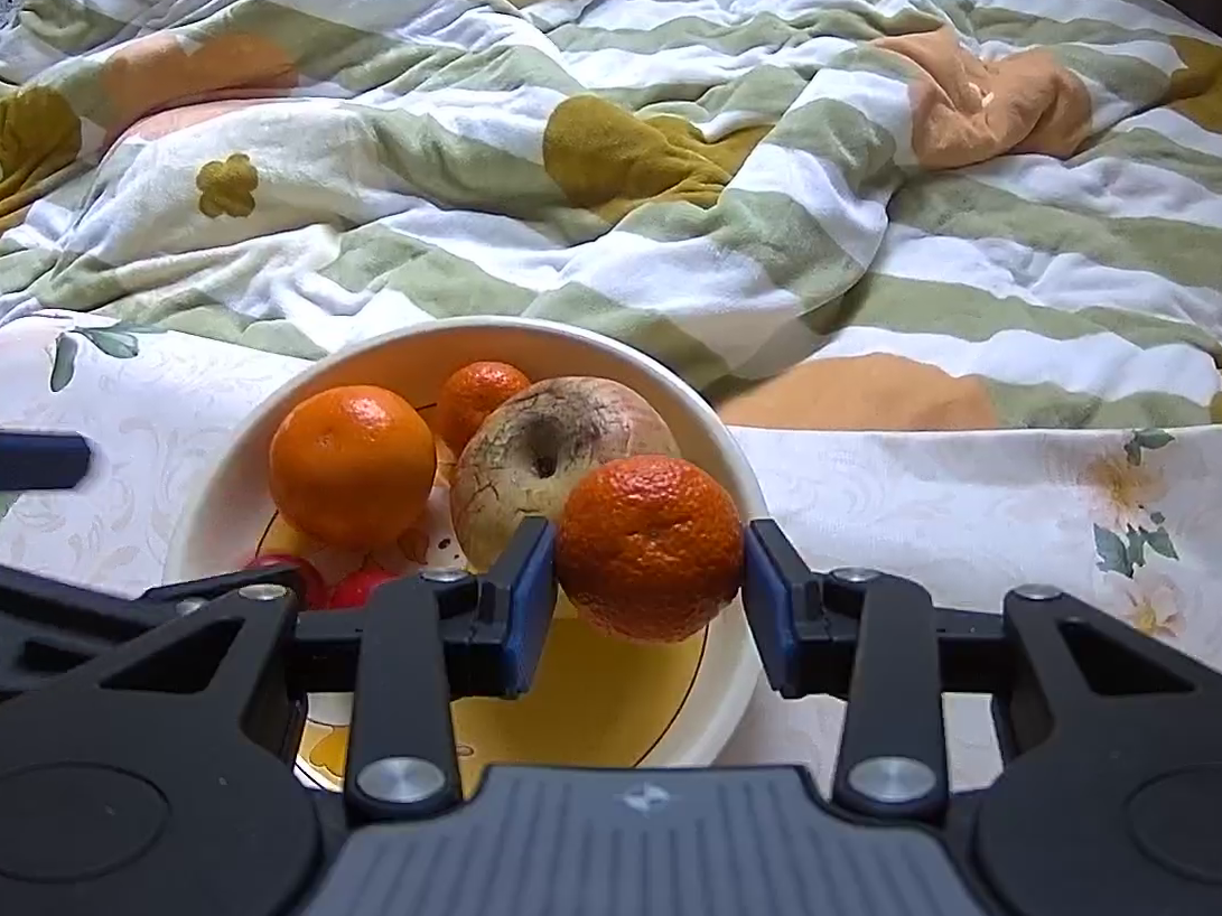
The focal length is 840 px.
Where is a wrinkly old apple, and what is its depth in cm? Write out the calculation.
Position in the image: (553, 432)
Edges: (452, 511), (642, 398)
Apparent span = √((642 - 452)² + (511 - 398)²) = 221 px
Physical span ≈ 6.4 cm
Distance from the camera = focal length × physical span / apparent span = 840 × 6.4 / 221 = 24.3 cm
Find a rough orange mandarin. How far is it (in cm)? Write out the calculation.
Position in the image: (646, 529)
Edges: (649, 455), (649, 641)
Apparent span = 641 - 455 = 186 px
Physical span ≈ 3.0 cm
Distance from the camera = focal length × physical span / apparent span = 840 × 3.0 / 186 = 13.5 cm
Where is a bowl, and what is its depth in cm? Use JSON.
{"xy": [609, 700], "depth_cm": 23.6}
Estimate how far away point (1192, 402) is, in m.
0.441
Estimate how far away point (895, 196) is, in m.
0.674
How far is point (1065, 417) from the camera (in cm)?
45.7
